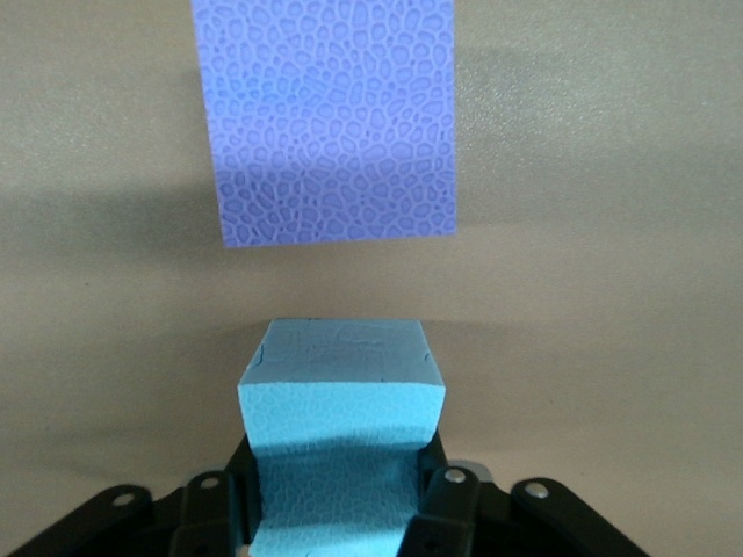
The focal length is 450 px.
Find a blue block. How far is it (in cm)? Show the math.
Location: (341, 397)
Edges: (249, 438), (431, 438)
Size in pixels = 431 - 249 = 182 px
Actual size ≈ 5.1 cm
Distance from the camera = focal length * actual size / size in pixels = 450 * 5.1 / 182 = 12.6 cm
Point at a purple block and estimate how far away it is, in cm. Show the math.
Location: (329, 93)
Edges: (208, 123), (453, 116)
Size in pixels = sqrt((453 - 208)^2 + (123 - 116)^2) = 245 px
Actual size ≈ 5.6 cm
Distance from the camera = focal length * actual size / size in pixels = 450 * 5.6 / 245 = 10.3 cm
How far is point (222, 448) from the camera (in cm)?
19.3
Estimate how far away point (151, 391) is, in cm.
18.5
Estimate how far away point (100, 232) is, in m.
0.168
